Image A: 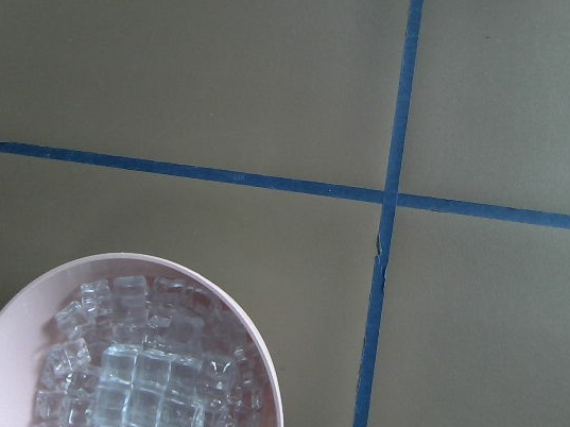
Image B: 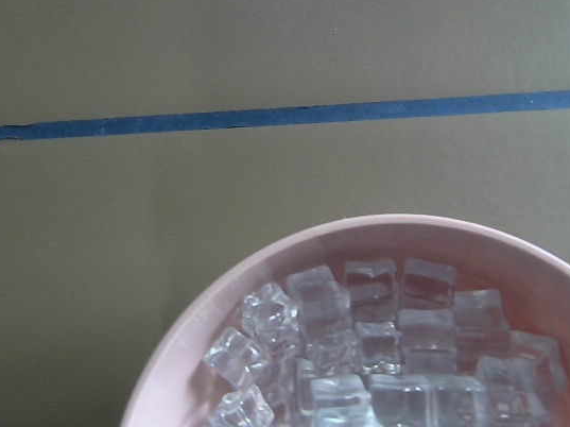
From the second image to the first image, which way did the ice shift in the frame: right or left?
left
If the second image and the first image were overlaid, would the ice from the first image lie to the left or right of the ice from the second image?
left
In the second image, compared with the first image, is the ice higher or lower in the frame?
higher
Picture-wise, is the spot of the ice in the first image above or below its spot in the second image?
below
